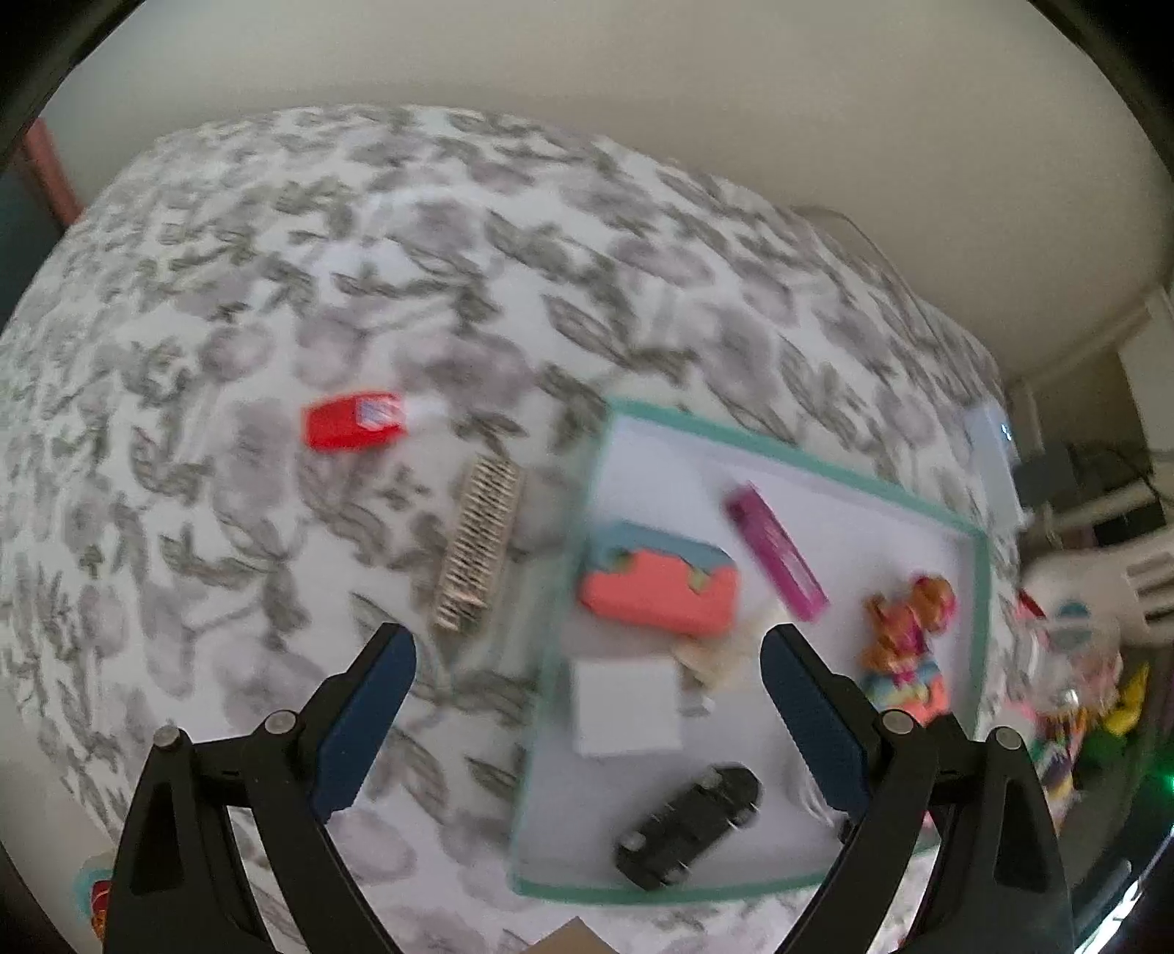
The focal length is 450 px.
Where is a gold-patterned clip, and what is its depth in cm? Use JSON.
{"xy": [475, 558], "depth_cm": 19.4}
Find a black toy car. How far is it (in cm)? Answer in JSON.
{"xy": [654, 856], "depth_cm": 15.5}
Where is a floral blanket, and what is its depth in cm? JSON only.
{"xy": [666, 282], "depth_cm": 26.3}
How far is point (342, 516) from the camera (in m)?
0.200
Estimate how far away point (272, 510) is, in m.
0.194
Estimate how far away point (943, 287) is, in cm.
33.8
